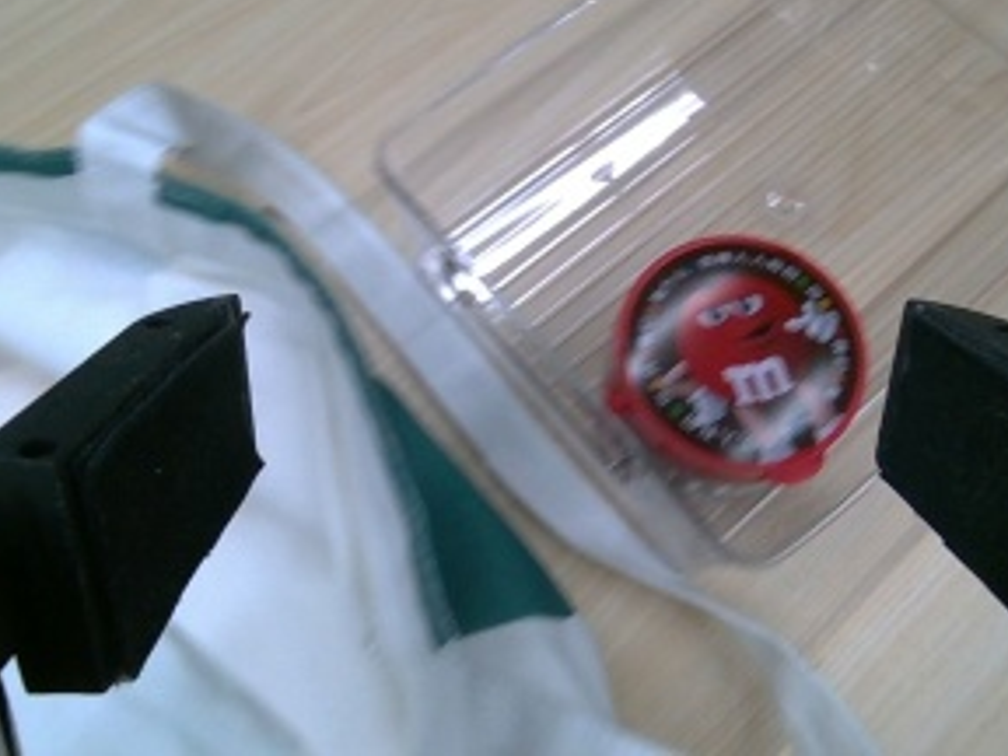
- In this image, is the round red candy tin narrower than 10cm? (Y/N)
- Y
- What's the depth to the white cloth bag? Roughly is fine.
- 18cm
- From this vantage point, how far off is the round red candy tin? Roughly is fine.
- 19cm
